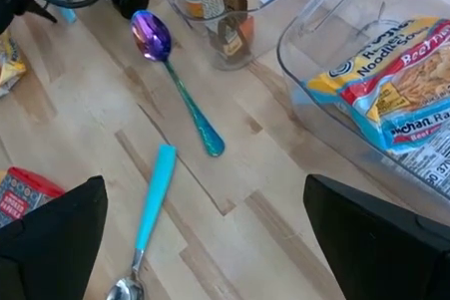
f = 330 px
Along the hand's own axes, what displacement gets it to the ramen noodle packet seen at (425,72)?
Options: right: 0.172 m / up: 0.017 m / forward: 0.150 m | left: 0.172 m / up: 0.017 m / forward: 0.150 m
right: 0.172 m / up: 0.017 m / forward: 0.150 m
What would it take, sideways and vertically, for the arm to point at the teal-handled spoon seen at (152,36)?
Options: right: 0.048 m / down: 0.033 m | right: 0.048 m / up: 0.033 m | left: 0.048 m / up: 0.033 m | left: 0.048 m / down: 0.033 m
left: 0.048 m / up: 0.033 m
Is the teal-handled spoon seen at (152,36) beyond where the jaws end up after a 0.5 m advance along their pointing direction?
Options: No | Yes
No
